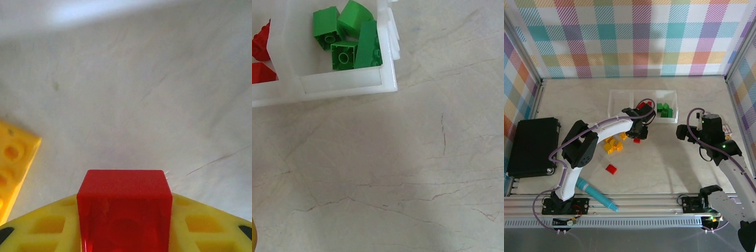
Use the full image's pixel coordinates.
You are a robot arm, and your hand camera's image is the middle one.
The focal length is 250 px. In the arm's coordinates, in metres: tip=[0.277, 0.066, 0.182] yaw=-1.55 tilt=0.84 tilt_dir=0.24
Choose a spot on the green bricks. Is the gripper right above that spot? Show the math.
Green bricks: pixel (348, 33)
Spot straight below the gripper: (423, 224)
Error right in the image: about -0.076 m
Error up in the image: about 0.231 m
Image right, in the arm's axes = (cos(yaw), sin(yaw)) = (cos(-1.55), sin(-1.55)) = (0.021, -1.000)
Image up, in the arm's axes = (-sin(yaw), cos(yaw)) = (1.000, 0.021)
Move = error right * image right + error up * image up = -0.076 * (0.021, -1.000) + 0.231 * (1.000, 0.021) = (0.229, 0.081) m
Target = tip + move = (0.277, 0.066) + (0.229, 0.081) = (0.506, 0.147) m
Length of the move = sqrt(0.229^2 + 0.081^2) = 0.243 m
Lined up (within 0.02 m)? 0.243 >= 0.02, so no
